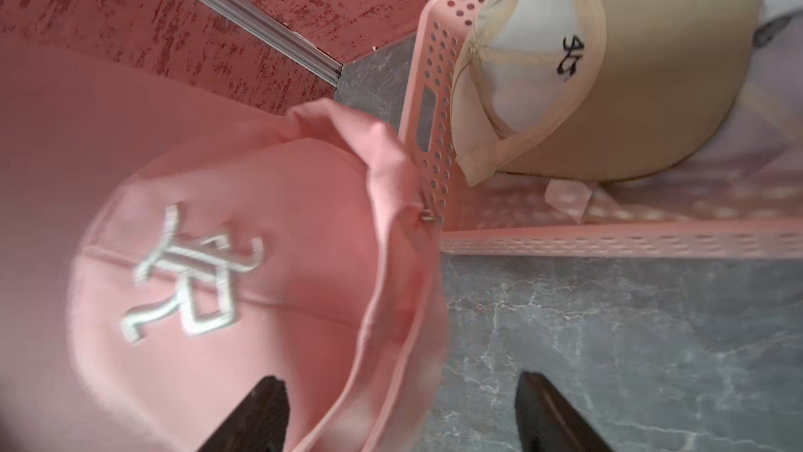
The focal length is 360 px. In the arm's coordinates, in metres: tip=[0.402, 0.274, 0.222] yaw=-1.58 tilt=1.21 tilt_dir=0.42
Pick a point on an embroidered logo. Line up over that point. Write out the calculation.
Embroidered logo: pixel (196, 277)
Spot straight below the gripper: (656, 417)
Error right in the image ~ -0.061 m
Error up in the image ~ 0.036 m
Image right, in the arm's axes = (cos(yaw), sin(yaw)) = (cos(-1.58), sin(-1.58)) = (-0.009, -1.000)
Image up, in the arm's axes = (-sin(yaw), cos(yaw)) = (1.000, -0.009)
Move = error right * image right + error up * image up = -0.061 * (-0.009, -1.000) + 0.036 * (1.000, -0.009) = (0.037, 0.061) m
Target = tip + move = (0.402, 0.274) + (0.037, 0.061) = (0.439, 0.335) m
Distance to move = sqrt(0.037**2 + 0.061**2) = 0.071 m
Lined up before moving (within 0.02 m)? 0.071 >= 0.02, so no
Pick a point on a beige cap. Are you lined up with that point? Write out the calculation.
Beige cap: pixel (668, 45)
Spot straight below the gripper: (656, 417)
Error right in the image ~ 0.084 m
Error up in the image ~ 0.192 m
Image right, in the arm's axes = (cos(yaw), sin(yaw)) = (cos(-1.58), sin(-1.58)) = (-0.009, -1.000)
Image up, in the arm's axes = (-sin(yaw), cos(yaw)) = (1.000, -0.009)
Move = error right * image right + error up * image up = 0.084 * (-0.009, -1.000) + 0.192 * (1.000, -0.009) = (0.191, -0.086) m
Target = tip + move = (0.402, 0.274) + (0.191, -0.086) = (0.593, 0.188) m
Distance to move = sqrt(0.191**2 + (-0.086)**2) = 0.209 m
Lined up (within 0.02 m)? 0.209 >= 0.02, so no
